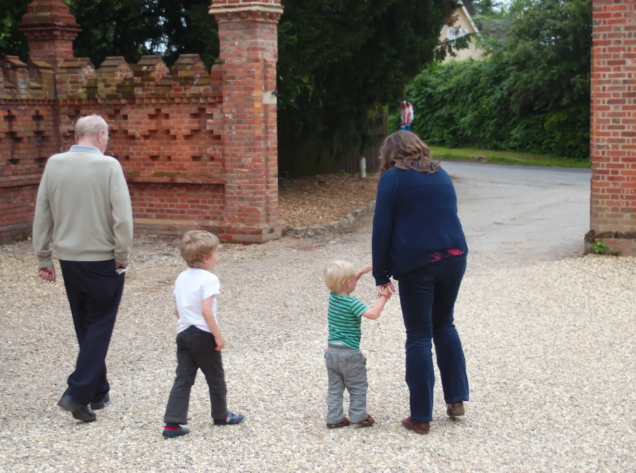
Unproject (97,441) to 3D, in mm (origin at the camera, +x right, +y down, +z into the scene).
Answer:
(-1293, 1198, 4543)

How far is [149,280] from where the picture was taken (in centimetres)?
948

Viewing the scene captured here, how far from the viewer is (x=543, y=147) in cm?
2895

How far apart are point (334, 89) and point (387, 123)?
22.9 ft

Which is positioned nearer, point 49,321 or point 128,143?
point 49,321

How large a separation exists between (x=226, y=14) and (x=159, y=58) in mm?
1418

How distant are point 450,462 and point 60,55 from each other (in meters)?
10.4

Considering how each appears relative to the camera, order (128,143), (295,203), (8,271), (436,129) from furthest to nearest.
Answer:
1. (436,129)
2. (295,203)
3. (128,143)
4. (8,271)

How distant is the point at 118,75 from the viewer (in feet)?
39.1

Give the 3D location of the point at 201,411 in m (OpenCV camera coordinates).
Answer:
(-0.75, 1.13, 5.01)

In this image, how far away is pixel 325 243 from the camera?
39.0 feet

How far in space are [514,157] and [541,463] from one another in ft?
84.0

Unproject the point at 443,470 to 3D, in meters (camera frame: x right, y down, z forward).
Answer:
(0.66, 1.22, 4.05)

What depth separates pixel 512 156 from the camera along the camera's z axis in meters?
29.1

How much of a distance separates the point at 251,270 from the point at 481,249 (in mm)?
3497

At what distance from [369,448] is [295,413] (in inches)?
29.8

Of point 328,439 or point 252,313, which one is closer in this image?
point 328,439

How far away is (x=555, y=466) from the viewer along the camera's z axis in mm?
4125

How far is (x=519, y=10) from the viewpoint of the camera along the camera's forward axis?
94.9 ft

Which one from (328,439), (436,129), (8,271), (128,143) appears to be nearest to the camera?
(328,439)

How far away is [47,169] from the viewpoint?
4.87 metres

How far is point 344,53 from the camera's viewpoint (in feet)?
45.5

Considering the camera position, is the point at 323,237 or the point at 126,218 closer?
the point at 126,218
